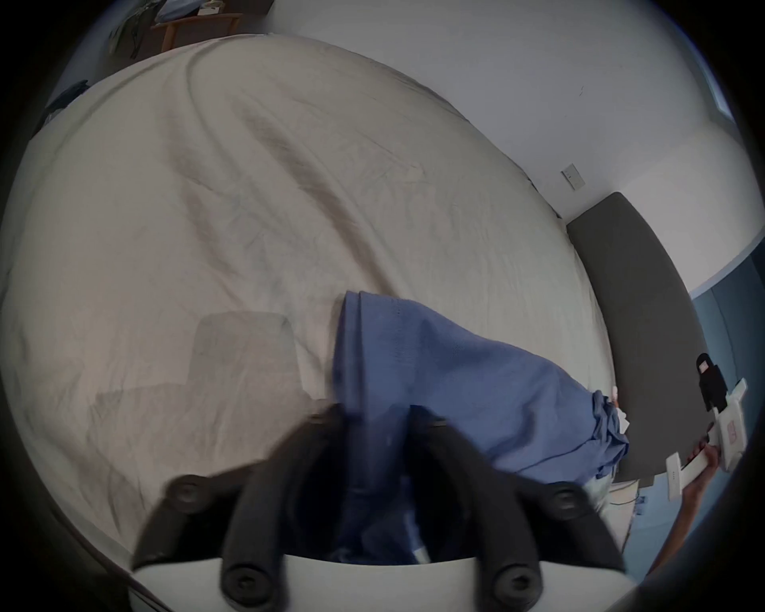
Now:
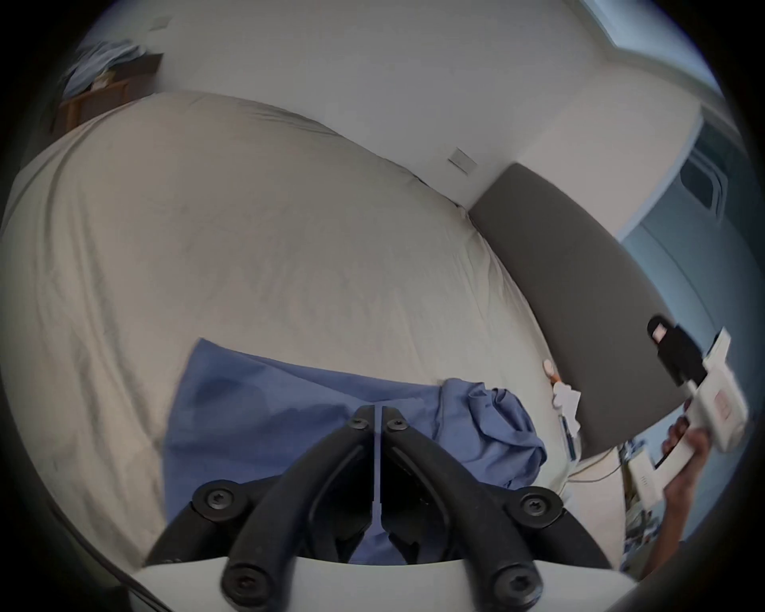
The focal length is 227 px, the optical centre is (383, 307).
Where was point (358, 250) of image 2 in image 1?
[535, 257]
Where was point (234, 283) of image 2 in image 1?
[492, 272]
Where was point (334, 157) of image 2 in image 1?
[479, 147]
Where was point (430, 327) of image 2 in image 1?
[571, 338]
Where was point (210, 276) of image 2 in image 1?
[475, 259]
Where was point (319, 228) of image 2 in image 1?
[511, 229]
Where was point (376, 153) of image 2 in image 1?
[496, 146]
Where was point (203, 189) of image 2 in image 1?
[418, 151]
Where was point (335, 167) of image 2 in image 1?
[487, 159]
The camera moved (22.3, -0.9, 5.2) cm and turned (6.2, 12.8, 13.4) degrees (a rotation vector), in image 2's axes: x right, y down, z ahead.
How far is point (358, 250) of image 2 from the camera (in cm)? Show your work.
Match in image 1: (535, 257)
Lens distortion: too large to triangulate
Depth by eye ~ 38.3 cm
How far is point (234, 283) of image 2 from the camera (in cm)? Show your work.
Match in image 1: (492, 272)
Lens distortion: too large to triangulate
Depth by eye ~ 21.5 cm
